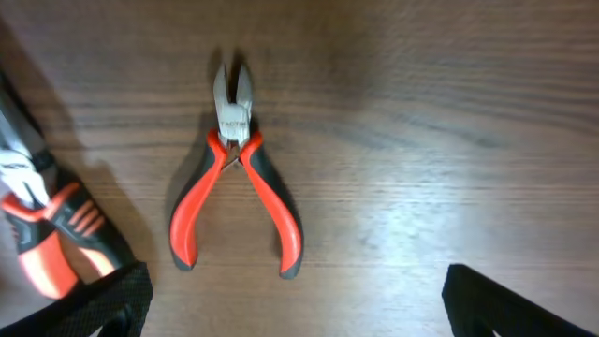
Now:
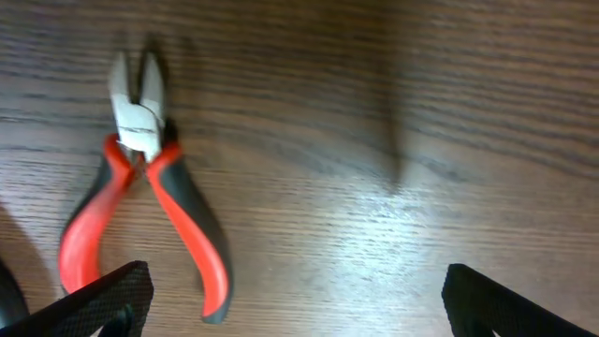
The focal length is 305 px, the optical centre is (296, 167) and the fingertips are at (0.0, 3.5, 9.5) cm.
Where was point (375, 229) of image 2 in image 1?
[419, 193]
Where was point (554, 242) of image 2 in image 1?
[578, 196]
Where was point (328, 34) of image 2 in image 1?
[376, 36]
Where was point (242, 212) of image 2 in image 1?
[309, 185]
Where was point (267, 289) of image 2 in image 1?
[330, 250]
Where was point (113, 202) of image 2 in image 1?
[212, 183]
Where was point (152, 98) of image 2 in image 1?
[244, 98]
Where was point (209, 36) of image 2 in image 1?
[283, 47]
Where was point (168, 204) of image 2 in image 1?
[256, 181]
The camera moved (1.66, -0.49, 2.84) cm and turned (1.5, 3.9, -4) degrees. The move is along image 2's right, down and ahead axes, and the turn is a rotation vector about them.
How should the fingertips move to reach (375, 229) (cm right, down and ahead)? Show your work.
In image 1: (419, 193)
Lens distortion: small
Without the rotation = (419, 193) rotated by (-1.5, -3.9, 4) degrees = (393, 208)
Parallax in y = 208 − 229 = -21 px
Pixels from centre = 208 − 167 = 41 px
Depth = (focal length × move down − pixels from centre × move ahead) / parallax = (305 × (-0.49) − 41 × 2.84) / (-21) = (-149.45 − 116.44) / (-21) = -265.89 / (-21) = 12.7 cm
Right of the camera = (x − centre x) × depth / focal length = (375 − 296) × 12.7 / 305 = 3.3 cm
Down from the camera = (y − centre y) × depth / focal length = (229 − 167) × 12.7 / 305 = 2.6 cm
From the fingertips = (right, down, depth) − fingertips = (3.3, 2.6, 12.7) − (0.0, 3.5, 9.5) = (3.3, -0.9, 3.2) cm
Between the fingers? no
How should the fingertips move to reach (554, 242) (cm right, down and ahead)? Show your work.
In image 1: (578, 196)
Lens distortion: small
Without the rotation = (578, 196) rotated by (-1.5, -3.9, 4) degrees = (540, 220)
Parallax in y = 220 − 242 = -22 px
Pixels from centre = 220 − 167 = 53 px
Depth = (focal length × move down − pixels from centre × move ahead) / parallax = (305 × (-0.49) − 53 × 2.84) / (-22) = (-149.45 − 150.52) / (-22) = -299.97 / (-22) = 13.6 cm
Right of the camera ≈ 11.7 cm
Down from the camera ≈ 3.4 cm
From the fingertips = (right, down, depth) − fingertips = (11.7, 3.4, 13.6) − (0.0, 3.5, 9.5) = (11.7, -0.1, 4.1) cm
Between the fingers? no
